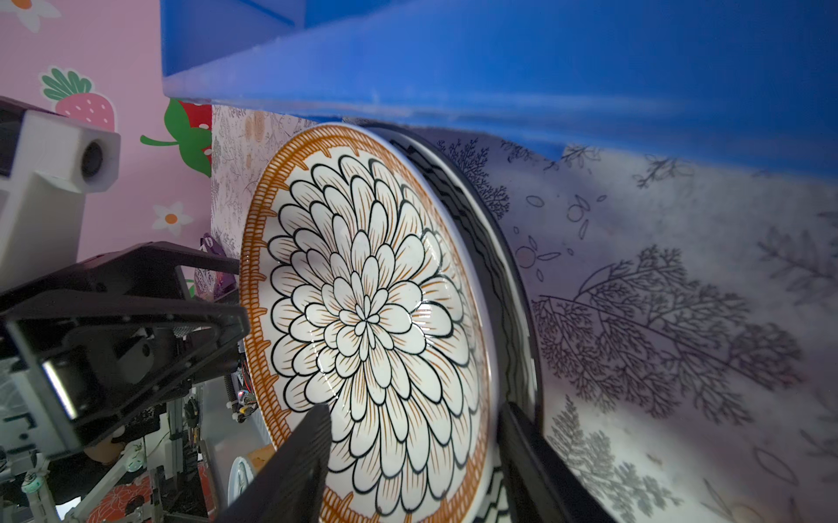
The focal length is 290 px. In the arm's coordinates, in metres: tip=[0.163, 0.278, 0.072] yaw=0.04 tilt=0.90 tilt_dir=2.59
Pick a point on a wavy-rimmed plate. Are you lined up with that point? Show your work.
Wavy-rimmed plate: at (507, 290)
Going straight down, the gripper lands at: (479, 383)
Offset right in the image ≈ 0.021 m
Offset up in the image ≈ 0.039 m
Image right, in the arm's axes = (cos(yaw), sin(yaw)) = (cos(0.04), sin(0.04)) = (0.999, 0.040)
Image up, in the arm's axes = (-sin(yaw), cos(yaw)) = (-0.040, 0.999)
Move = offset right · image right + offset up · image up = 0.021 · (0.999, 0.040) + 0.039 · (-0.040, 0.999) = (0.019, 0.040) m
Target = tip + move = (0.163, 0.278) + (0.019, 0.040) = (0.182, 0.318) m
Distance to move = √(0.019² + 0.040²) = 0.044 m
Lined up (within 0.02 m)? 0.044 ≥ 0.02, so no
